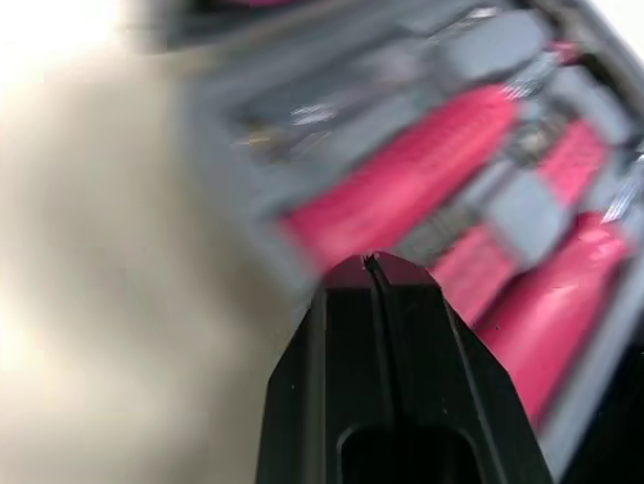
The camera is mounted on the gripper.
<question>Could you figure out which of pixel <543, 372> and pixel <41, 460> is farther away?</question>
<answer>Pixel <543, 372> is the farther one.</answer>
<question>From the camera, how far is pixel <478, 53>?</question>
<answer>The depth is 6.4 in.</answer>
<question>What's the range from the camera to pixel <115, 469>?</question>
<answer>Estimated at 3.9 in.</answer>
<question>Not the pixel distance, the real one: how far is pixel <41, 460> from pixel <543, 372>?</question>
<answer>Close to 4.3 in.</answer>
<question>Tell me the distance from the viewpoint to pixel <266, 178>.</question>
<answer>Looks like 4.5 in.</answer>
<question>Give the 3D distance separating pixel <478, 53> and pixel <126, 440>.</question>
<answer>Around 5.8 in.</answer>
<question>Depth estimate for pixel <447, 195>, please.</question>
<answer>The camera is 5.4 in from pixel <447, 195>.</answer>
